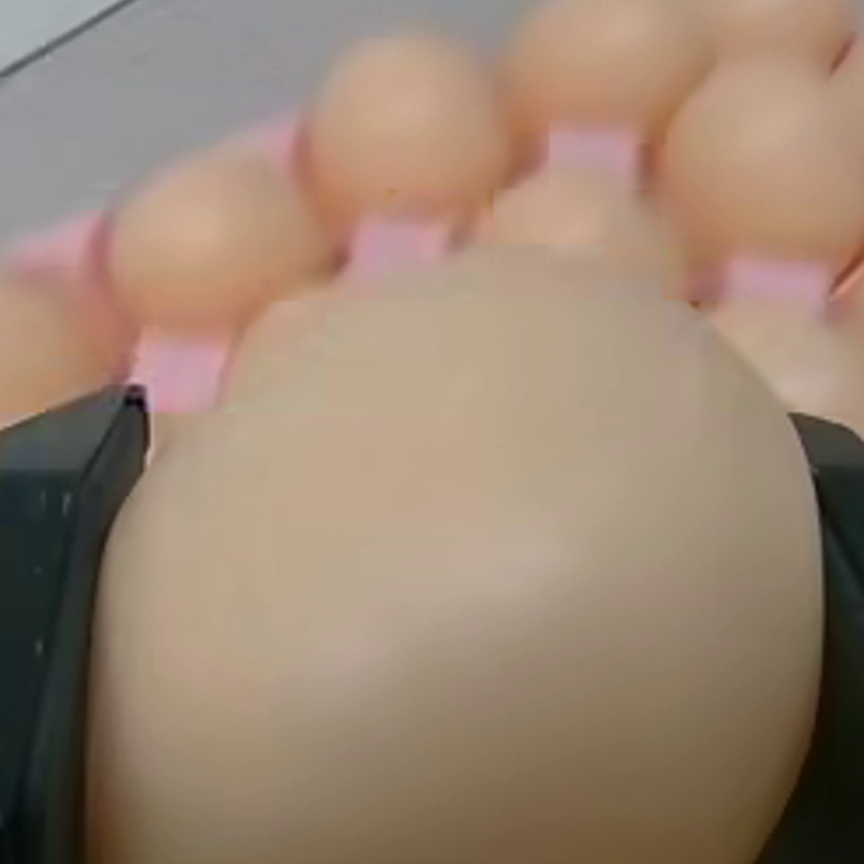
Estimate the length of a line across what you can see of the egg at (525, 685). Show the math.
Actual span ≈ 3.7 cm
Endpoints: (92, 685), (816, 685)
Span in pixels = 816 − 92 = 724 px
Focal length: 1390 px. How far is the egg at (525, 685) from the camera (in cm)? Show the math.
Distance = focal length × actual span / span in pixels = 1390 × 3.7 / 724 = 7.1 cm
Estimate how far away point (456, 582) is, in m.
0.066
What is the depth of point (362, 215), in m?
0.248
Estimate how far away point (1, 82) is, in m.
0.324
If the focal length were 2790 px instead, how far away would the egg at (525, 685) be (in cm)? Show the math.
Distance = focal length × actual span / span in pixels = 2790 × 3.7 / 724 = 14.3 cm
